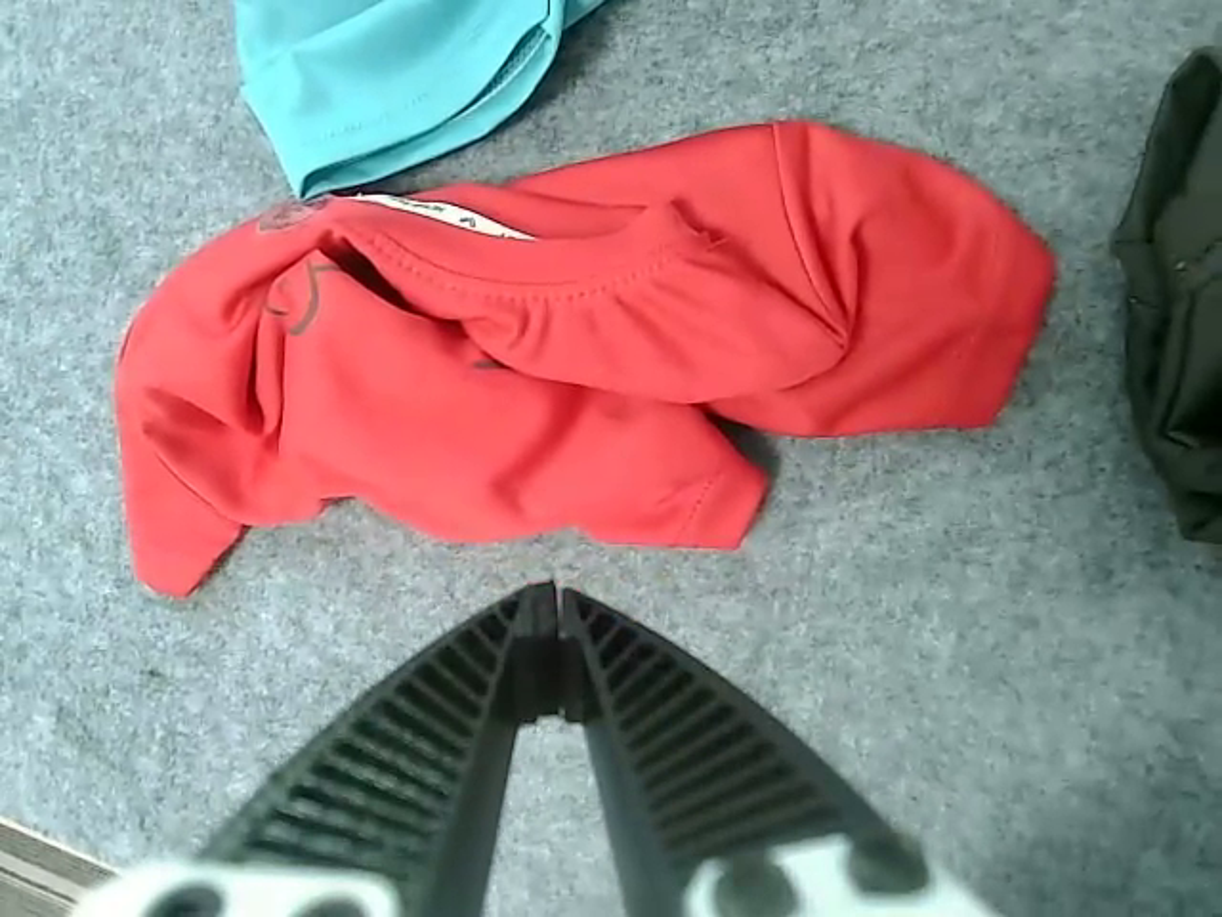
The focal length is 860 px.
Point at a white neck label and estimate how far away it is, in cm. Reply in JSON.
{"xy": [447, 214], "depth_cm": 24.3}
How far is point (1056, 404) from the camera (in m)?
0.242
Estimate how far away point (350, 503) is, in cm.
29.6
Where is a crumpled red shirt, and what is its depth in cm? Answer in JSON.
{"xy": [571, 344], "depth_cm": 23.5}
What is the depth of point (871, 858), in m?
0.076
